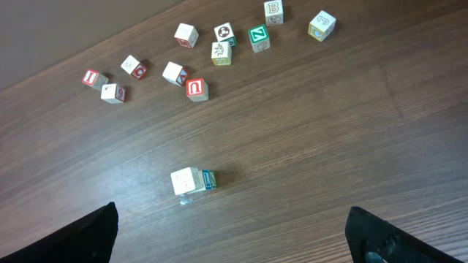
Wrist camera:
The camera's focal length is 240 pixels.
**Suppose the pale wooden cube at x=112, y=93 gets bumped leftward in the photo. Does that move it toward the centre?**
no

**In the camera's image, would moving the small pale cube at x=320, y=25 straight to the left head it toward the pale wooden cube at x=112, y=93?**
yes

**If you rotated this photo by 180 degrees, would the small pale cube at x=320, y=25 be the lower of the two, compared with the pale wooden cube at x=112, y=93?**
yes

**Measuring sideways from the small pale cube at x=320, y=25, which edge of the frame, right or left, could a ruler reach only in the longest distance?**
left

